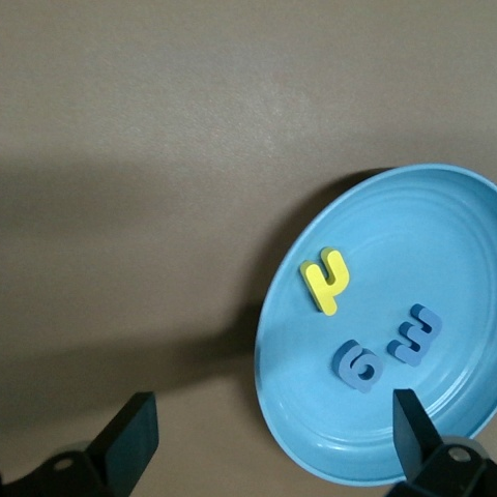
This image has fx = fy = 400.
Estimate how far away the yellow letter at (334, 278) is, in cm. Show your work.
Real size ≈ 2.4 cm
Edges: (310, 291), (348, 272)
Size in pixels = √((348 - 310)² + (291 - 272)²) = 42 px
Depth = focal length · real size / size in pixels = 400 · 2.4 / 42 = 22.9 cm
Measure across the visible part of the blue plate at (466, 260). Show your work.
Real size ≈ 19.3 cm
Edges: (304, 467), (489, 182)
Size in pixels = √((489 - 304)² + (467 - 182)²) = 340 px
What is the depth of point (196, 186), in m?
0.20
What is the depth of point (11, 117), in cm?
16.2
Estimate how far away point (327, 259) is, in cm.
21.6
